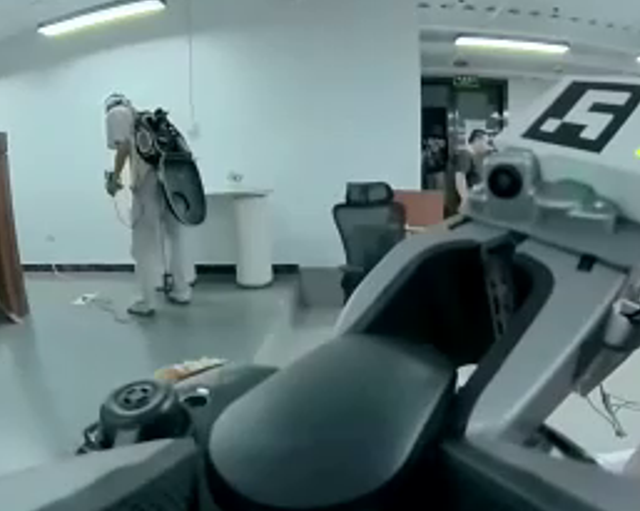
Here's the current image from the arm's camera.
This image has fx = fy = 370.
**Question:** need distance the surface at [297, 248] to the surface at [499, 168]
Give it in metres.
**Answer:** Approximately 3.143 metres.

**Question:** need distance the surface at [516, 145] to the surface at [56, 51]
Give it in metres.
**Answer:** Approximately 4.381 metres.

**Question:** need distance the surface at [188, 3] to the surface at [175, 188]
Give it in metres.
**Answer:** Approximately 1.963 metres.

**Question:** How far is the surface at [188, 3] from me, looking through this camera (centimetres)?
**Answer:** Approximately 285.2 centimetres.

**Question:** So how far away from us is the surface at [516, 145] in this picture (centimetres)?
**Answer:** Approximately 16.7 centimetres.

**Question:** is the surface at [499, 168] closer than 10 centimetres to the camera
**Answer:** No.

